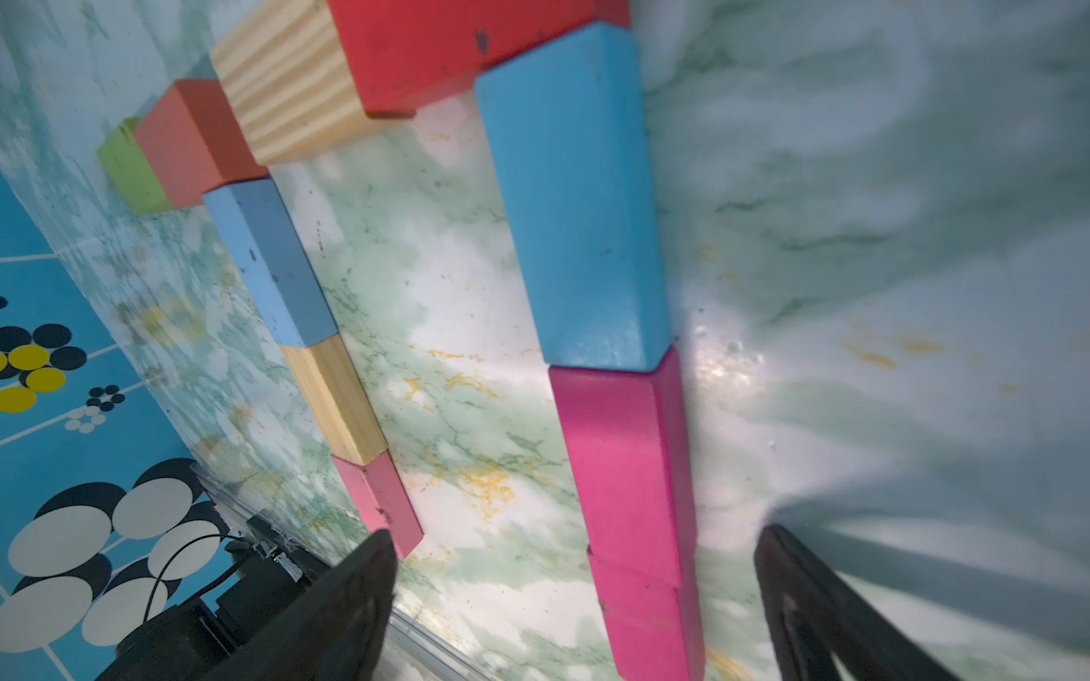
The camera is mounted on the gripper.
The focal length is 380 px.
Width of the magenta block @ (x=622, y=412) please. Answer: Around 28 millimetres across.
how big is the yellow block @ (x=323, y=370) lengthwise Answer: About 54 millimetres.
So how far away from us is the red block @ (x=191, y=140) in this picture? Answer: Its depth is about 128 millimetres.
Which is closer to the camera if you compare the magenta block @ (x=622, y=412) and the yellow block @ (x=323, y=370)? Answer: The magenta block is nearer.
